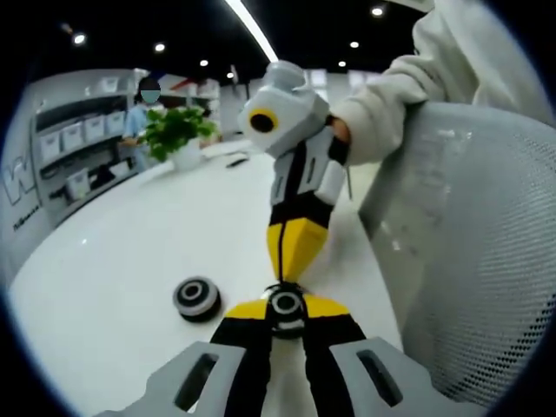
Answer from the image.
Operator: How far do you reckon the potted plant at 176,133 is from pixel 162,235?
Robot: Approximately 22.0 inches
Operator: Give me the range from the camera to the potted plant at 176,133.
Robot: Approximately 24.0 inches
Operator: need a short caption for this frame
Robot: Two grippers over a white table
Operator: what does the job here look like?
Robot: Two grippers seem to be handling small round black and metallic parts at a white table.
Operator: What's the z-distance of pixel 359,121 from the camera?
Robot: Approximately 7.2 inches
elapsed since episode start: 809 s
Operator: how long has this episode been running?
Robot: 809 s
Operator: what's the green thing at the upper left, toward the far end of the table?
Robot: a leafy potted plant
